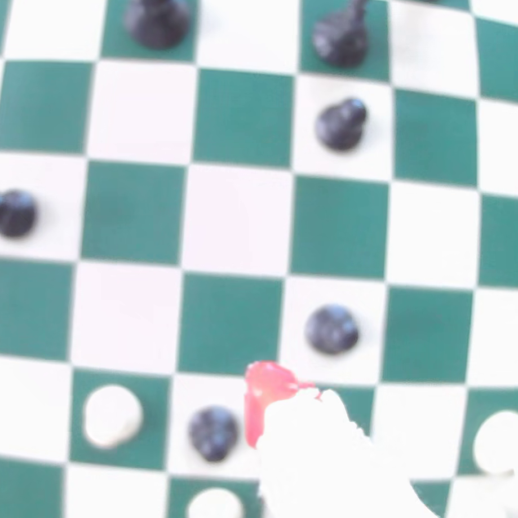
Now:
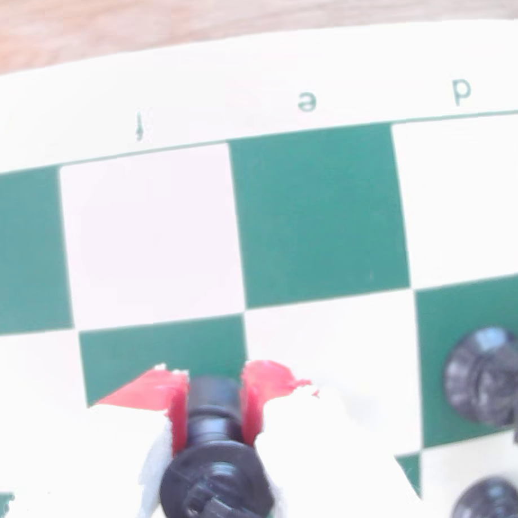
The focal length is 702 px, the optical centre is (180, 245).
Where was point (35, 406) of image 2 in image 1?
[71, 14]
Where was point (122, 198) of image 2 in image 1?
out of view
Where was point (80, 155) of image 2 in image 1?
out of view
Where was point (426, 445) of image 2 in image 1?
[299, 73]
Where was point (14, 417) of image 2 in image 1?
[56, 19]
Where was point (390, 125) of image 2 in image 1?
out of view
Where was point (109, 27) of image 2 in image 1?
out of view
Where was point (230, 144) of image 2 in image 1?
out of view
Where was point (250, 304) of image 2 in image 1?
out of view
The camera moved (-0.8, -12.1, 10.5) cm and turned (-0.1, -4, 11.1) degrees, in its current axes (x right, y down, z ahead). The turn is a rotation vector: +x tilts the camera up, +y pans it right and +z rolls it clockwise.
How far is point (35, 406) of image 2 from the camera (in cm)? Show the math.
In image 1: (71, 14)
Lens distortion: too large to triangulate
Estimated depth ≈ 15.7 cm
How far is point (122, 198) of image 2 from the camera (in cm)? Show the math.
In image 1: out of view, so can't triangulate
Estimated depth ≈ 15.6 cm
